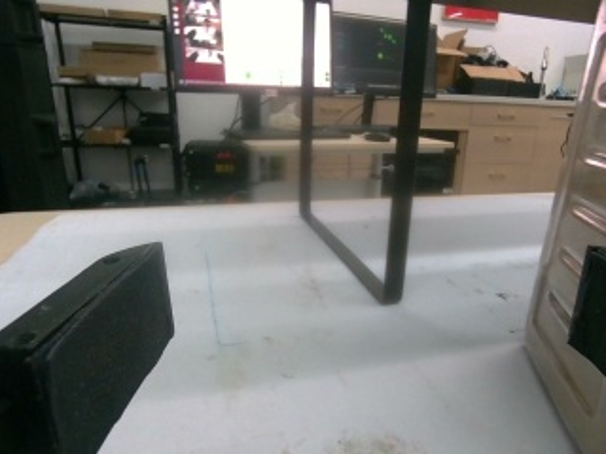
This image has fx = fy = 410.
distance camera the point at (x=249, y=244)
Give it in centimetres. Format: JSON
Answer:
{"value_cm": 32.5}
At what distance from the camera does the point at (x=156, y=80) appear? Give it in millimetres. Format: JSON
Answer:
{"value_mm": 2620}
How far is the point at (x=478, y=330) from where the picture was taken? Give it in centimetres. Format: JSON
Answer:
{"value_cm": 20.9}
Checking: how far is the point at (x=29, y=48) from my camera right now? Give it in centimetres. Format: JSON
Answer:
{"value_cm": 190.8}
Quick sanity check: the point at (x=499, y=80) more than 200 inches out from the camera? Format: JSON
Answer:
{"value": false}
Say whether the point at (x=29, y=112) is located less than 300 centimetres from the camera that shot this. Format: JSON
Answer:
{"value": true}
